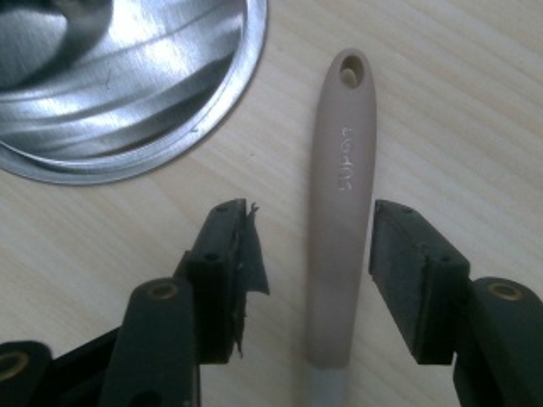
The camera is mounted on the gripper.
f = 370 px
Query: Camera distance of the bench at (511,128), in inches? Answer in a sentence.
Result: The bench at (511,128) appears at a camera distance of 5.9 in.
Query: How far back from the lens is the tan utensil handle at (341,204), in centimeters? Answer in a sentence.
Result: From the lens, the tan utensil handle at (341,204) is about 13.3 cm away.
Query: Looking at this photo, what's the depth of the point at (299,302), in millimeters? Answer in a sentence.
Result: The estimated depth of the point at (299,302) from the camera is 143 mm.
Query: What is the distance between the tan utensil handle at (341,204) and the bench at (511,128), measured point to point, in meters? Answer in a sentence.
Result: The bench at (511,128) lies at a distance from the tan utensil handle at (341,204) of about 0.082 m.
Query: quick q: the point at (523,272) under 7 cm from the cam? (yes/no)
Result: No.
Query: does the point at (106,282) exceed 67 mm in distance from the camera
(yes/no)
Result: Yes.
